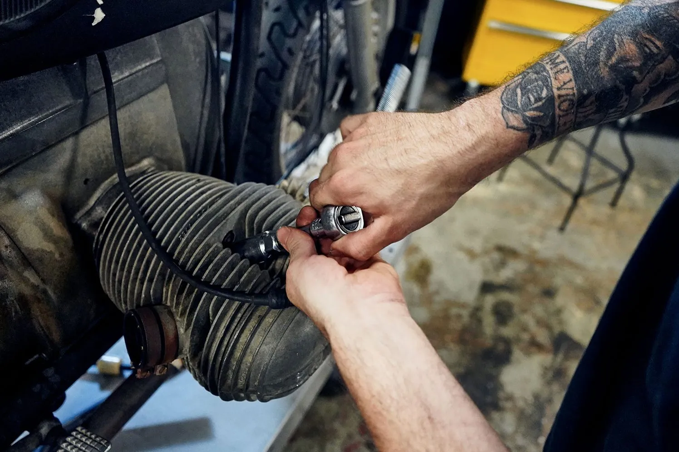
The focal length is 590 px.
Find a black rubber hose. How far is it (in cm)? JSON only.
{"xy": [147, 233], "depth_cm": 58.0}
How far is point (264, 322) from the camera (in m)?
0.582
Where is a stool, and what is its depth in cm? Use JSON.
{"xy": [584, 173], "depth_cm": 148.5}
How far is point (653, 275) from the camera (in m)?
0.560
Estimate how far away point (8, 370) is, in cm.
58.0
